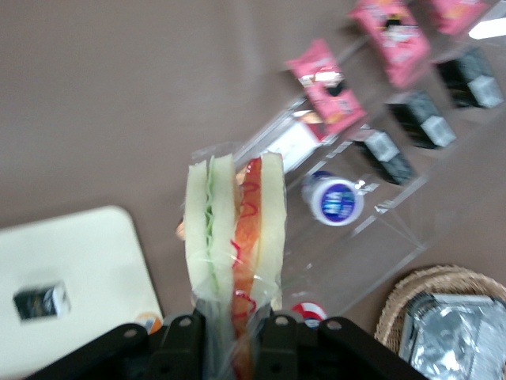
Operator: What size is the small black packet near (413, 108) along its longest edge? Use a full sentence.
Robot: The estimated length of the small black packet near (413, 108) is 7.7 cm.
